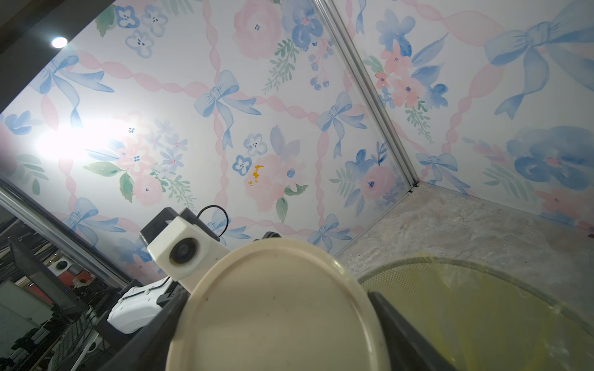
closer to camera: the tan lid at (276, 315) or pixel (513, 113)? The tan lid at (276, 315), it seems.
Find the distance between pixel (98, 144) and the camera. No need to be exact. About 22 inches.
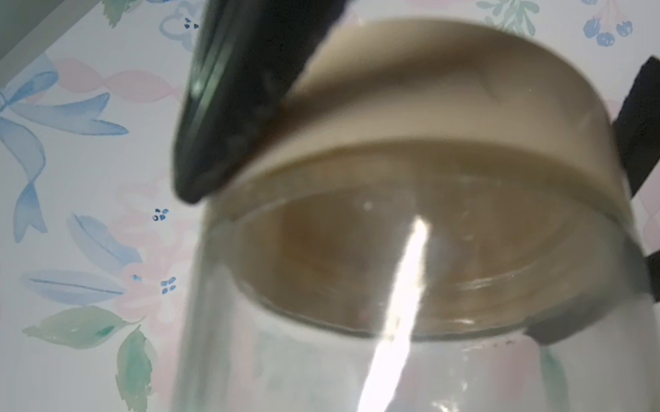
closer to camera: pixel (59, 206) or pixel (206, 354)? Pixel (206, 354), it seems.
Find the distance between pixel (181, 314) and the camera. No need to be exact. About 23 inches.
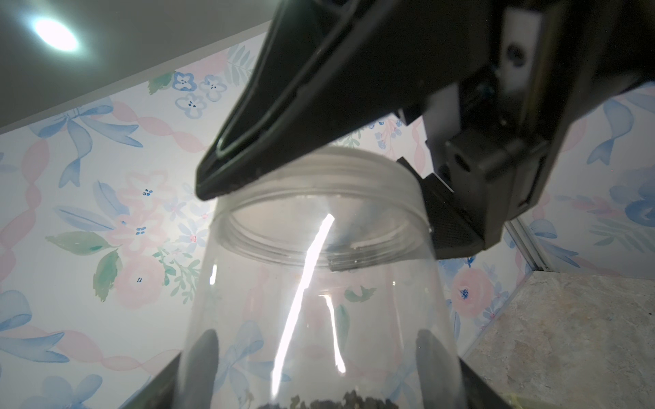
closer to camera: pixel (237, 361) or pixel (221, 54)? Pixel (237, 361), it seems.
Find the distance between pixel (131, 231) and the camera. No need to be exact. About 18 inches.
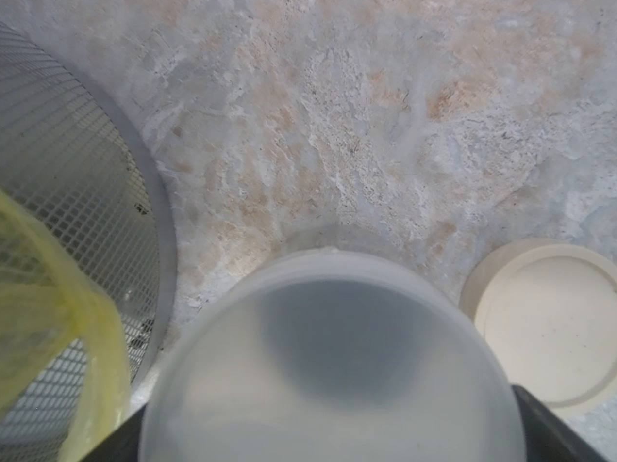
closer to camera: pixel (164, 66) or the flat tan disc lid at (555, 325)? The flat tan disc lid at (555, 325), it seems.
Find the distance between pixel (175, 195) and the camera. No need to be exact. About 7 inches.
